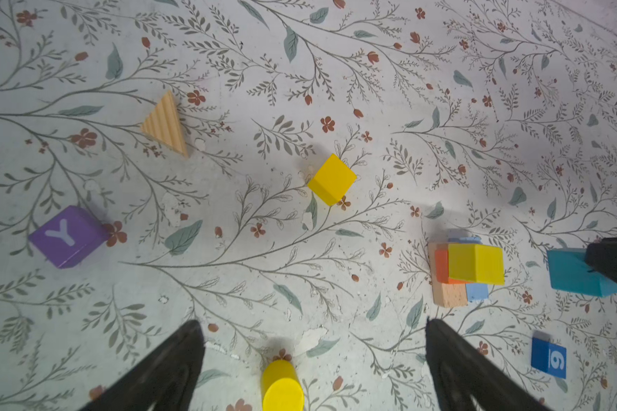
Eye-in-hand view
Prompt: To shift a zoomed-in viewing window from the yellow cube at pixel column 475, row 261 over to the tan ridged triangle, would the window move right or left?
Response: left

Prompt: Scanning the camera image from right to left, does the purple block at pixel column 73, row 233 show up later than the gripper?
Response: yes

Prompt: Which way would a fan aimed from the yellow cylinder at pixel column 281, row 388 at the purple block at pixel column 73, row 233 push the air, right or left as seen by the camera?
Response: left

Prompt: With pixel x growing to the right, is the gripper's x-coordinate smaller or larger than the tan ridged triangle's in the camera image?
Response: larger

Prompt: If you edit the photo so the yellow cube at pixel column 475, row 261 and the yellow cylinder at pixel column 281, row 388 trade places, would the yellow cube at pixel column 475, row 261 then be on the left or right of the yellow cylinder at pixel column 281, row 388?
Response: left

